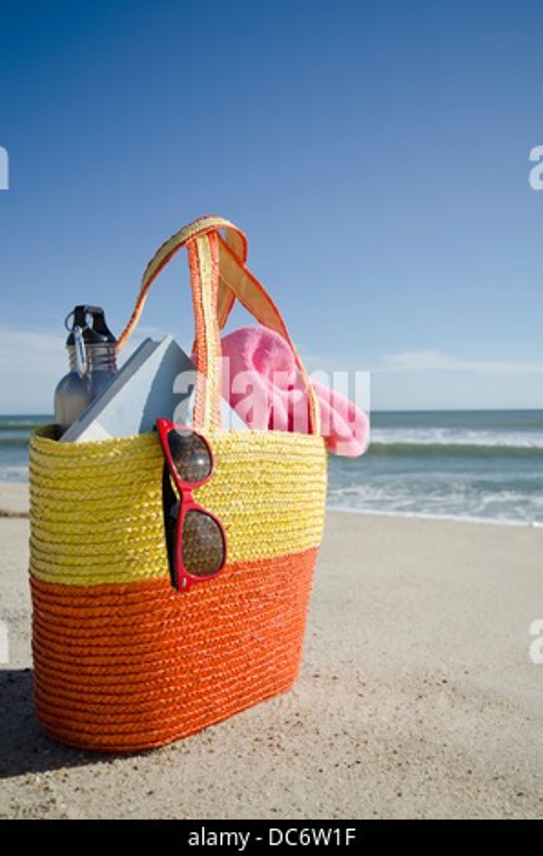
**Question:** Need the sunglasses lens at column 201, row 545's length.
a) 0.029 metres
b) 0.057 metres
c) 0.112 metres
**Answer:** b

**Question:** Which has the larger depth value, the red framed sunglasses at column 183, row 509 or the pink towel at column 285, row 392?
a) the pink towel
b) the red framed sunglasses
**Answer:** a

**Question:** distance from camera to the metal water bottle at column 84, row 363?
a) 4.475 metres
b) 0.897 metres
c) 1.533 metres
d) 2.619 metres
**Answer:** b

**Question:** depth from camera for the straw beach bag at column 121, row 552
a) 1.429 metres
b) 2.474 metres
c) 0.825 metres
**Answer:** c

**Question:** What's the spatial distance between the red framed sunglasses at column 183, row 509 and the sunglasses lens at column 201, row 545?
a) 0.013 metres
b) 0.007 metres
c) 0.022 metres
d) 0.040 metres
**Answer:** d

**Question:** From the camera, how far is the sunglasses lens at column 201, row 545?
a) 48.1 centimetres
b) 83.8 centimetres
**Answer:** b

